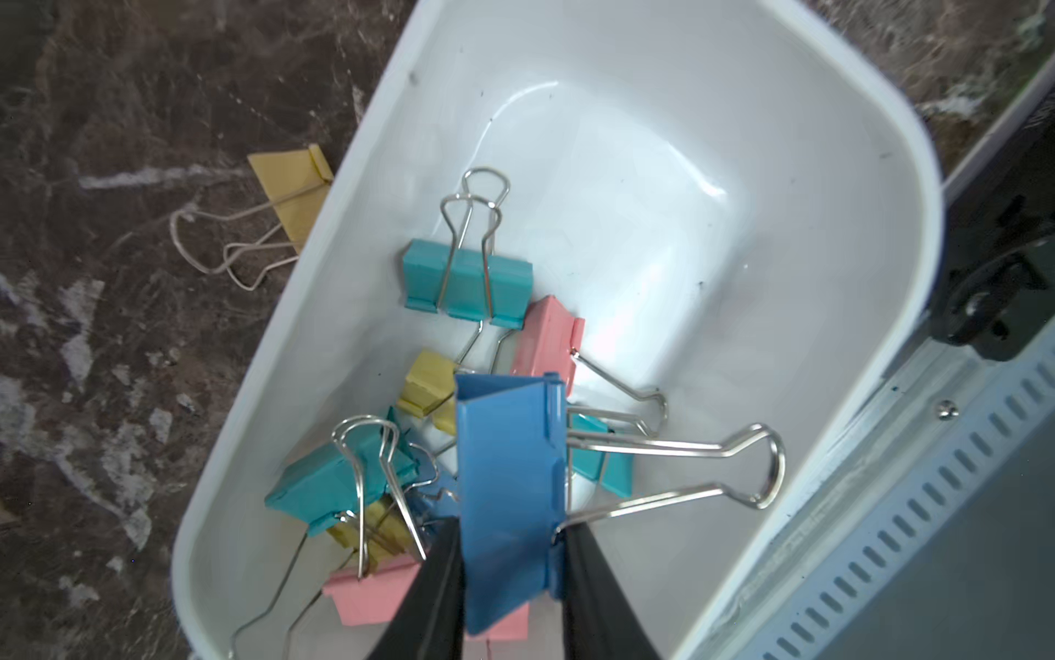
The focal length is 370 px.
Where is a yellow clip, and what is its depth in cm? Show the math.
Pixel: (430, 379)
Endpoints: (414, 415), (443, 357)
Size in the image = sqrt((443 - 414)**2 + (415 - 357)**2) = 65 px
True size ~ 2.6 cm
Depth = focal length * true size / size in the image = 370 * 2.6 / 65 = 14.8 cm
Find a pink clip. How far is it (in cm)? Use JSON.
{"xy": [551, 335], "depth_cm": 14.9}
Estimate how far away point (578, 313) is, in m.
0.169
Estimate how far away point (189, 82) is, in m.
0.147
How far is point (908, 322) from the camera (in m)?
0.112
